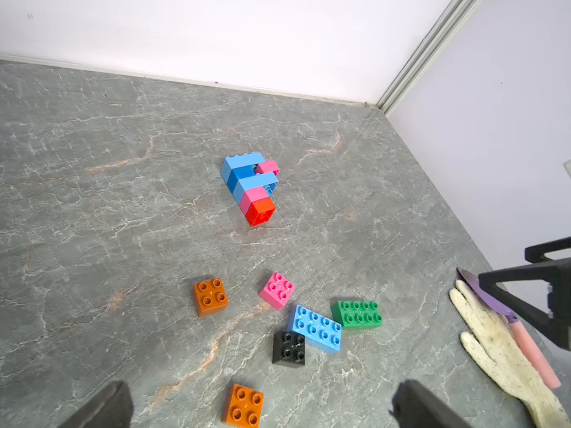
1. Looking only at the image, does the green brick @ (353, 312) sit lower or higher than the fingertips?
Higher
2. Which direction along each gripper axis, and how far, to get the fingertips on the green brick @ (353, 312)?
Right by 12.7 cm, then down by 15.6 cm, then forward by 22.2 cm
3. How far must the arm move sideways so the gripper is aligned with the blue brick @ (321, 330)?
Right by 7.7 cm
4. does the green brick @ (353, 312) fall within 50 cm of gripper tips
Yes
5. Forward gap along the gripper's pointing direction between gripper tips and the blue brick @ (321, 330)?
About 19.0 cm
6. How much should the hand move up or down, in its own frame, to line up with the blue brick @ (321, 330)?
Down by 15.3 cm
